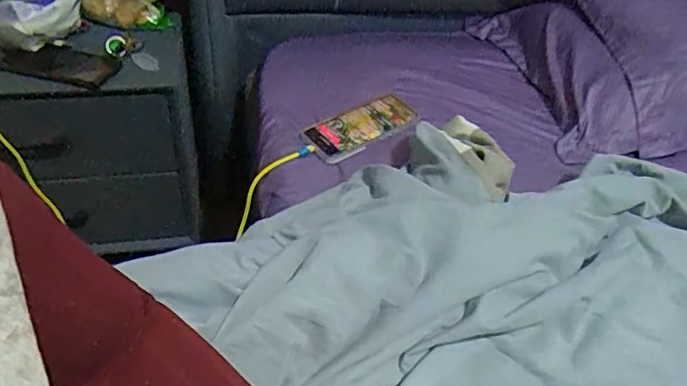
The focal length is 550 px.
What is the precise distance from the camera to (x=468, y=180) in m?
0.637

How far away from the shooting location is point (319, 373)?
1.622 feet

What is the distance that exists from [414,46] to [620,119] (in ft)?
1.366

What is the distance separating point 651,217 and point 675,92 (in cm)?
26.2

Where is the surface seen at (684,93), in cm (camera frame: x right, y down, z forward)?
(52.3, -15.2, 85.0)

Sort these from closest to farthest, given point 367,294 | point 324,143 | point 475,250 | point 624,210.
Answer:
point 367,294 → point 475,250 → point 624,210 → point 324,143

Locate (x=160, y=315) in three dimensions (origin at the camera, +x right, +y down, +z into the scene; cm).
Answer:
(-12.2, 8.2, 36.8)

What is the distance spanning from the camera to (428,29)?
107.2 cm

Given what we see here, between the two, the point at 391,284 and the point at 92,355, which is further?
the point at 391,284

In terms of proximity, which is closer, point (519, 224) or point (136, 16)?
point (519, 224)

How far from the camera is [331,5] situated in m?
1.055

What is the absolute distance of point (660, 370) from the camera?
522mm

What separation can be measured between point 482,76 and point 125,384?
87.0cm

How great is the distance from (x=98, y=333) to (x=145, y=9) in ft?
2.607

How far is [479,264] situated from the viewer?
54.8 centimetres

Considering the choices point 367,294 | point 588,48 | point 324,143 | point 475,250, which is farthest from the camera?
point 588,48

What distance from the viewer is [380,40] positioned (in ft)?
3.616

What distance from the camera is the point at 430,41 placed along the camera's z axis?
1.085 meters

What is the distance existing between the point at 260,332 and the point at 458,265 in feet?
0.675

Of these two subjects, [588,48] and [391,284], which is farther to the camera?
[588,48]

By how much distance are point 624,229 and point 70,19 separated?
2.931ft

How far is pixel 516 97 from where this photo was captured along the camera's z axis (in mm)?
944

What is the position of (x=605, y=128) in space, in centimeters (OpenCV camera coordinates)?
(39.0, -9.5, 82.4)
